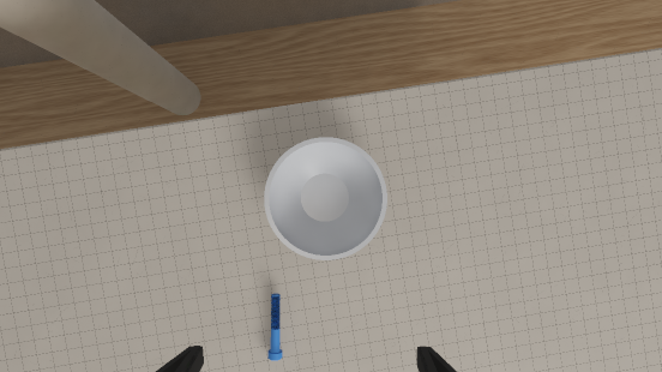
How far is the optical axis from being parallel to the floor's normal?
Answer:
3°
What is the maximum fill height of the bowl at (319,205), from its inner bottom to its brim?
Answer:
2.7 centimeters
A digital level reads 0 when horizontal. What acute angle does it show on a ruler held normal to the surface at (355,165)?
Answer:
42°
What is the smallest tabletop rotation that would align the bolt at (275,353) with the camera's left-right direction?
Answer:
89°
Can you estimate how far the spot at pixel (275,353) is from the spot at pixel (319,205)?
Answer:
12.8 centimeters
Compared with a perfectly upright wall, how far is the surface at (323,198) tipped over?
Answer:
90°
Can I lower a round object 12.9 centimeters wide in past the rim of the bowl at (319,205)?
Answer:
no
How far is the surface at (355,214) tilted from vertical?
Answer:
50°
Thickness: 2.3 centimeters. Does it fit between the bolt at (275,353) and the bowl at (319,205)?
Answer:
yes
